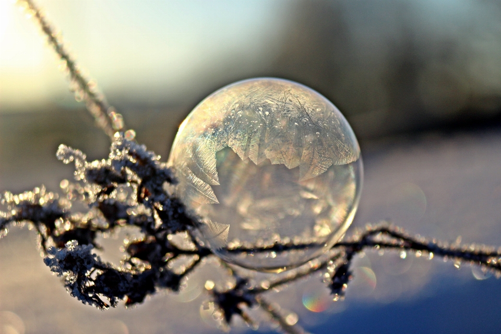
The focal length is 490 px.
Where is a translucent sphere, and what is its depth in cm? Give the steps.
Pixel: (267, 173)
Edge pixels: (216, 92), (319, 254)
Size in pixels = √((319 − 216)² + (254 − 92)²) = 192 px
Real size ≈ 3.9 cm
Distance from the camera = focal length × real size ÷ size in pixels = 490 × 3.9 ÷ 192 = 10.0 cm
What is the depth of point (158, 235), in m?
0.10
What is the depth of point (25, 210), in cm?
9.7
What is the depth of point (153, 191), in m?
0.09
